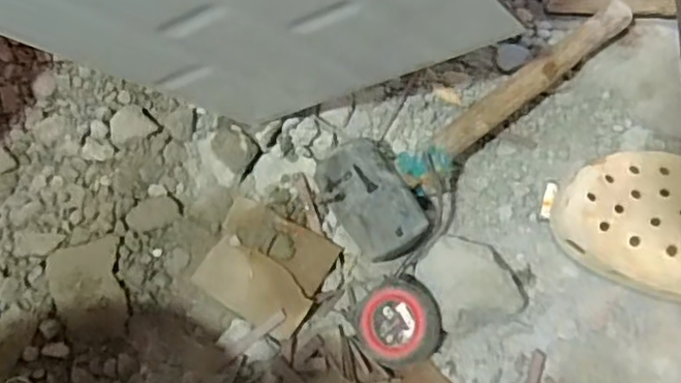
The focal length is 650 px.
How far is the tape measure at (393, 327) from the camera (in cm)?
50.5
